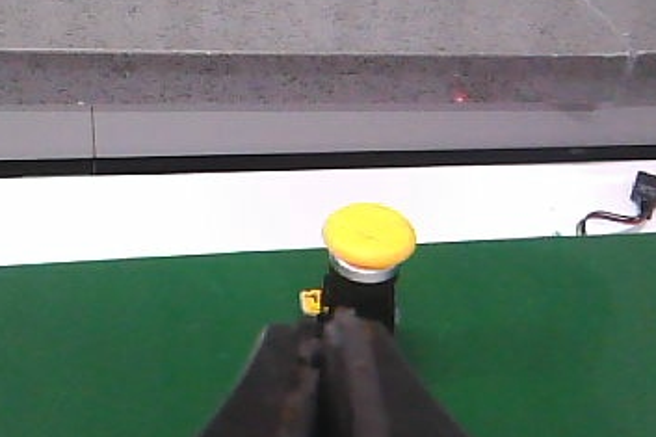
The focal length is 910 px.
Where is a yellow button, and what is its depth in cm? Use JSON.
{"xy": [370, 237], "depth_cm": 37.8}
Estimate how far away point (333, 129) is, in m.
0.65
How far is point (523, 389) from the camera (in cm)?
40.0
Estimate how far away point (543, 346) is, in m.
0.42
